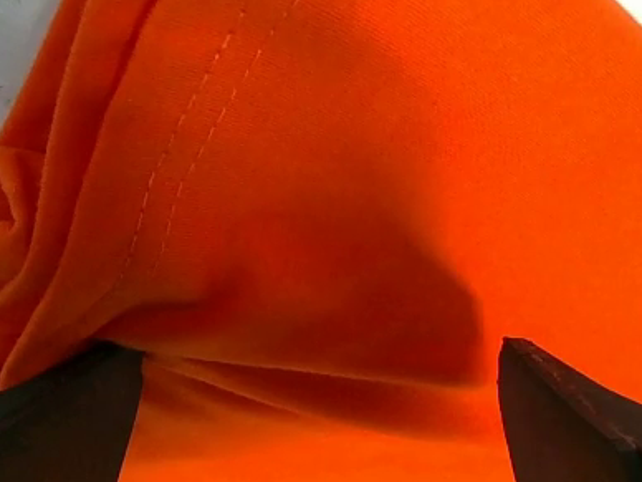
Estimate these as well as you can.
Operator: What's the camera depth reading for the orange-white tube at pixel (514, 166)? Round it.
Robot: I'd need a view that shows the orange-white tube, and this one doesn't.
Operator: Give the pixel coordinates of an orange cloth.
Robot: (368, 173)
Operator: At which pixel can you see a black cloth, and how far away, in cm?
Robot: No black cloth in view, so I can't say.
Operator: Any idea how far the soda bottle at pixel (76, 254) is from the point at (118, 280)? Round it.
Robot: This photo doesn't show any soda bottle.
